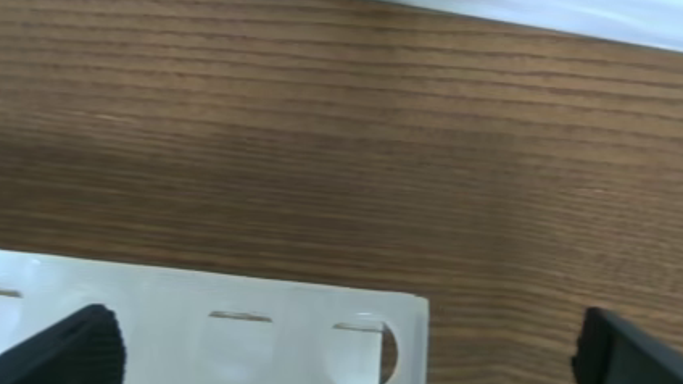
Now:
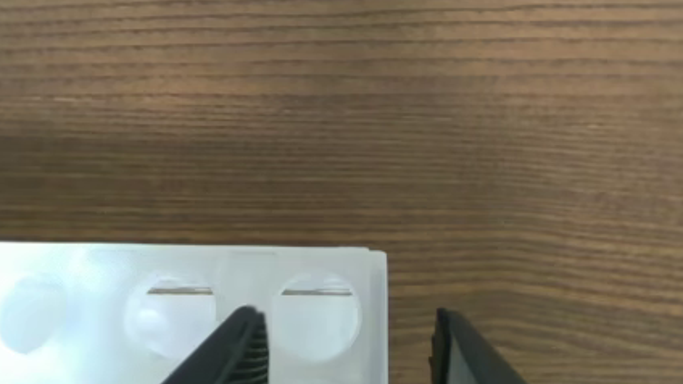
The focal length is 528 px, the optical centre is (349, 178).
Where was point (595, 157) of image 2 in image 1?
[599, 220]
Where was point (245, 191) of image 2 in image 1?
[272, 221]
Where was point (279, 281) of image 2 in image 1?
[332, 317]
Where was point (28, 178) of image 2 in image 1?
[64, 189]
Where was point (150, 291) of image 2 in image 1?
[211, 314]
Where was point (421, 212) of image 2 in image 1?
[435, 257]
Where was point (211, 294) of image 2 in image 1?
[270, 322]
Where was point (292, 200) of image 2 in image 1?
[315, 235]
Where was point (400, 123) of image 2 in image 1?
[421, 171]
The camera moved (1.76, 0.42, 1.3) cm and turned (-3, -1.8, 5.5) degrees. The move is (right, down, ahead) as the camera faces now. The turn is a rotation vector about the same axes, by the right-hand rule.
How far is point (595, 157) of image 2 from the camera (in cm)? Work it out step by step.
Match in image 1: (599, 220)
Lens distortion: small
Without the rotation = (599, 220) rotated by (3, 1.8, -5.5) degrees = (621, 167)
Shift in x = 621 - 595 = 26 px
Pixels from centre = 621 - 349 = 272 px
Depth = (focal length * move right - pixels from centre * move ahead) / shift = (528 * 1.76 - 272 * 1.3) / 26 = (929.28 - 353.6) / 26 = 575.68 / 26 = 22.1 cm
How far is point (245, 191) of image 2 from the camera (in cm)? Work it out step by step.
Match in image 1: (272, 221)
Lens distortion: small
Without the rotation = (272, 221) rotated by (3, 1.8, -5.5) degrees = (292, 200)
Shift in x = 292 - 245 = 47 px
Pixels from centre = 292 - 349 = -57 px
Depth = (focal length * move right - pixels from centre * move ahead) / shift = (528 * 1.76 - (-57) * 1.3) / 47 = (929.28 - (-74.1)) / 47 = 1003.38 / 47 = 21.3 cm
